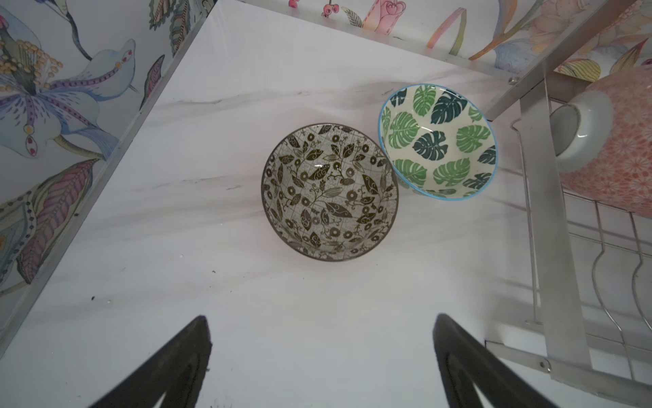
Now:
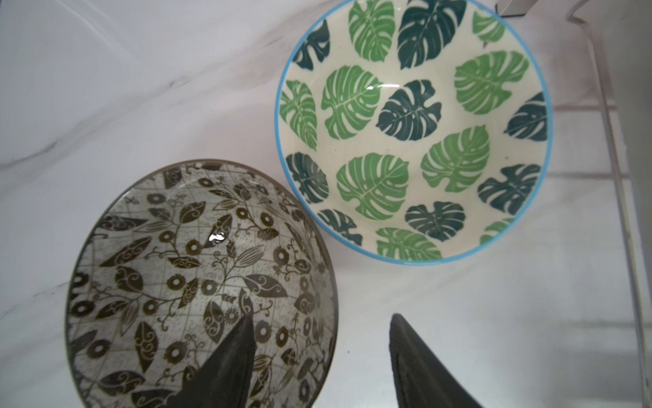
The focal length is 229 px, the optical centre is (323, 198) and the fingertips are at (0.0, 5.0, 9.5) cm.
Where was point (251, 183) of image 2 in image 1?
[361, 143]
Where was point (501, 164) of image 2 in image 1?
[474, 173]
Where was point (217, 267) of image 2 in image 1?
[312, 192]
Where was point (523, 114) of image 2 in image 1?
[486, 153]
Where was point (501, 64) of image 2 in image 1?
[479, 131]
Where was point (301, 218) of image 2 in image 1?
[384, 163]
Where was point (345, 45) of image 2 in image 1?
[410, 102]
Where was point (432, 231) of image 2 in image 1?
[439, 194]
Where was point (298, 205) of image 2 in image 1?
[385, 157]
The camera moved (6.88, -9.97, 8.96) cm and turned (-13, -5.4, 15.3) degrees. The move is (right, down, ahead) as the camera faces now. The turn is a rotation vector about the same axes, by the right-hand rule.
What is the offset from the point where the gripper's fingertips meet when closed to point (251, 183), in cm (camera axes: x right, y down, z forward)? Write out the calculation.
Same point in image 1: (361, 143)
Lens distortion: small
Corrected for the turn = (361, 143) rotated by (13, 5.4, -15.3) degrees = (363, 70)
Disparity in y = 70 - 183 = -113 px
Pixels from centre = 70 - 198 = -128 px
Depth = (focal length × move down - pixels from centre × move ahead) / disparity = (229 × (-9.97) - (-128) × 8.96) / (-113) = (-2283.13 - (-1146.88)) / (-113) = -1136.25 / (-113) = 10.1 cm
Right of the camera = (x - centre x) × depth / focal length = (251 - 323) × 10.1 / 229 = -3.2 cm
Down from the camera = (y - centre y) × depth / focal length = (183 - 198) × 10.1 / 229 = -0.7 cm
From the fingertips = (right, down, depth) - fingertips = (-3.2, -0.7, 10.1) - (0.0, 5.0, 9.5) = (-3.2, -5.7, 0.6) cm
Between the fingers? no
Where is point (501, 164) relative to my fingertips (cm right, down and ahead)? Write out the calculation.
Same point in image 1: (474, 173)
Lens distortion: small
Corrected for the turn = (474, 173) rotated by (13, 5.4, -15.3) degrees = (499, 65)
Disparity in y = 65 - 164 = -99 px
Pixels from centre = 65 - 198 = -133 px
Depth = (focal length × move down - pixels from centre × move ahead) / disparity = (229 × (-9.97) - (-133) × 8.96) / (-99) = (-2283.13 - (-1191.68)) / (-99) = -1091.45 / (-99) = 11.0 cm
Right of the camera = (x - centre x) × depth / focal length = (501 - 323) × 11.0 / 229 = 8.6 cm
Down from the camera = (y - centre y) × depth / focal length = (164 - 198) × 11.0 / 229 = -1.6 cm
From the fingertips = (right, down, depth) - fingertips = (8.6, -1.6, 11.0) - (0.0, 5.0, 9.5) = (8.6, -6.6, 1.5) cm
Between the fingers? no
